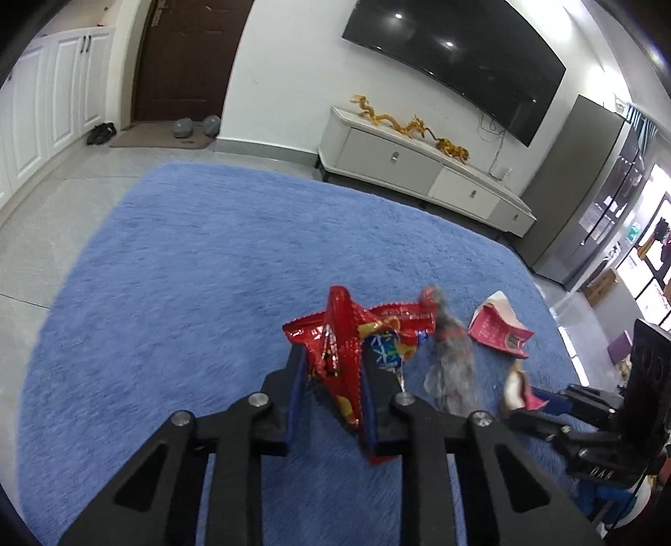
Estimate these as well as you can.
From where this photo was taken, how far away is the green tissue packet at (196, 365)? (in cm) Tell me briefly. The camera can't see the green tissue packet from here.
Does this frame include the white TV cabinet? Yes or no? yes
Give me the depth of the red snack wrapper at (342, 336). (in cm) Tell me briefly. Depth: 10 cm.
